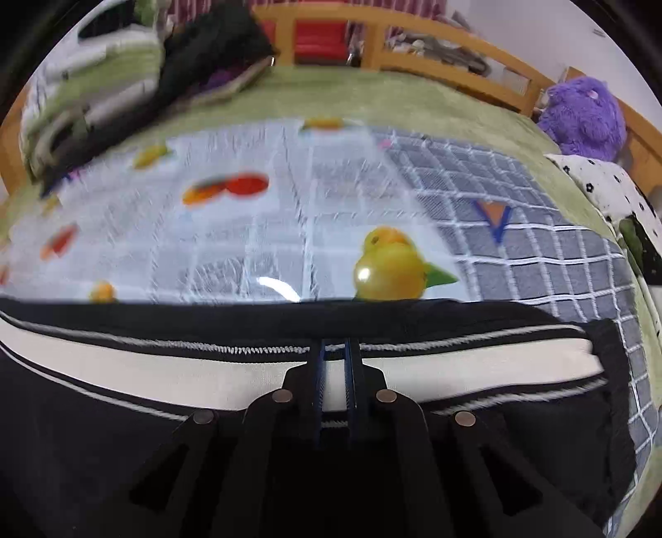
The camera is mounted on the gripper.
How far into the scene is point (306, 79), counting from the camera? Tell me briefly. Point (306, 79) sits 0.488 metres from the camera.
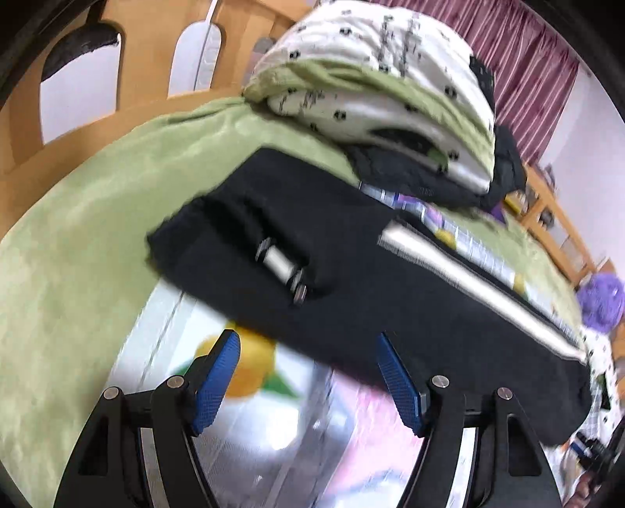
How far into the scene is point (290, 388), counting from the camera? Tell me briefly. Point (290, 388) sits 0.145 metres from the camera.
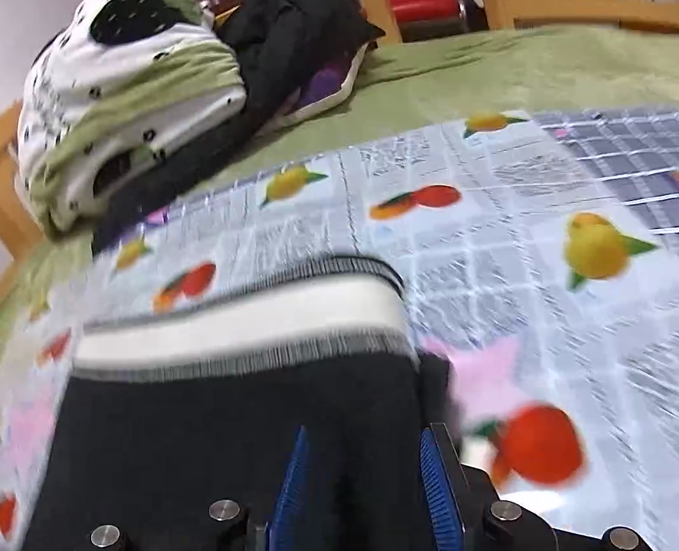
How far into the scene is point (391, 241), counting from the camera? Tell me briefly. Point (391, 241) sits 0.327 metres from the camera.
